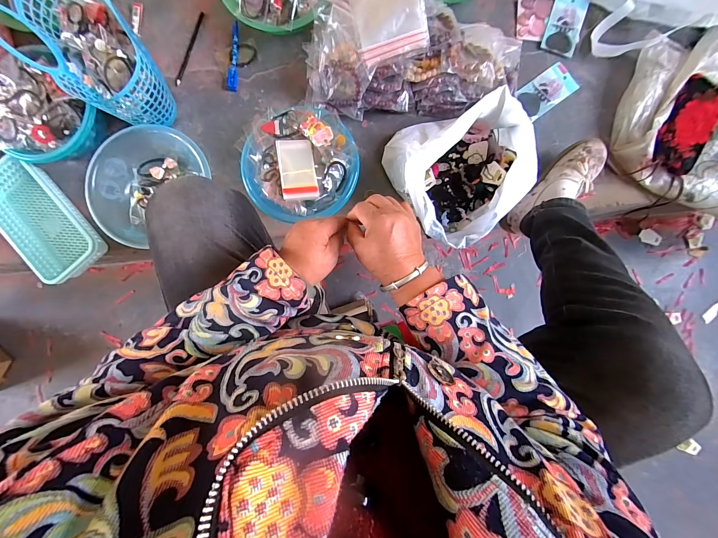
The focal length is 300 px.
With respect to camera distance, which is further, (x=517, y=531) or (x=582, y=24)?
(x=582, y=24)

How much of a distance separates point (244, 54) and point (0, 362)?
1034 mm

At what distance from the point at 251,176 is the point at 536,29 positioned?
0.72 m

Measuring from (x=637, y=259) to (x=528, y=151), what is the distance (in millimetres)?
647

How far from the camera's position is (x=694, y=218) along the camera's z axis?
35.44 inches

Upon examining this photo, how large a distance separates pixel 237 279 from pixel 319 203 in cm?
31.3

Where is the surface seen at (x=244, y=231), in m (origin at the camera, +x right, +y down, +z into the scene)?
(-0.175, -0.058, 0.464)

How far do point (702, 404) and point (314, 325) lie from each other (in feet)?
1.29

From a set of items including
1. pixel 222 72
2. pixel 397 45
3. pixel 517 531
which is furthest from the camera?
pixel 222 72

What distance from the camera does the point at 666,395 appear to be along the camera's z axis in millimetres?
288

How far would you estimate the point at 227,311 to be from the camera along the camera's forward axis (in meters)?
0.31

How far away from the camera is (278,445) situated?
130mm

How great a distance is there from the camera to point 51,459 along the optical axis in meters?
0.15

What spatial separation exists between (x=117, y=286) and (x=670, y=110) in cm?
140.0

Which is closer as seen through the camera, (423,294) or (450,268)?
(423,294)

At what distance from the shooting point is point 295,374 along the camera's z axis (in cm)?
21.3

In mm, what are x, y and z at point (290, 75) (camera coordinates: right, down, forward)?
(-153, -432, 675)

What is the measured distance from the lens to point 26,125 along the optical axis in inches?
23.00

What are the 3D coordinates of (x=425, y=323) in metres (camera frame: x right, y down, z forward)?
(0.071, 0.059, 0.322)

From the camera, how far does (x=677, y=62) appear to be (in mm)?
646

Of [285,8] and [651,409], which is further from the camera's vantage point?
[285,8]

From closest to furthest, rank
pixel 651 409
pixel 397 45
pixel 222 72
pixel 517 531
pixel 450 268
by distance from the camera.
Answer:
pixel 517 531
pixel 651 409
pixel 397 45
pixel 222 72
pixel 450 268

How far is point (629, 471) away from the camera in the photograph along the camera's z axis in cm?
84.0
